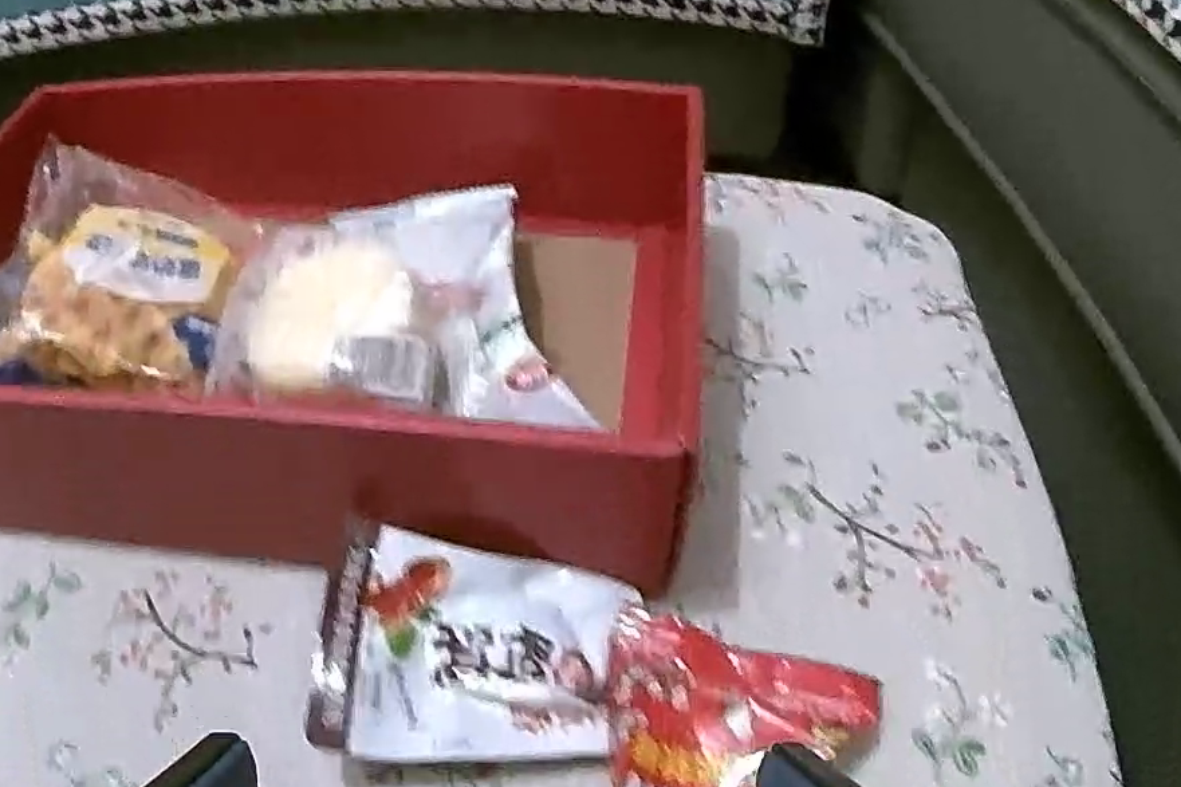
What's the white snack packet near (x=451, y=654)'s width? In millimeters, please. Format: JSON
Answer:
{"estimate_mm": 76}
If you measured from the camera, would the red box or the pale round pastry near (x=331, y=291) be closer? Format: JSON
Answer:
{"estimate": "pale round pastry"}
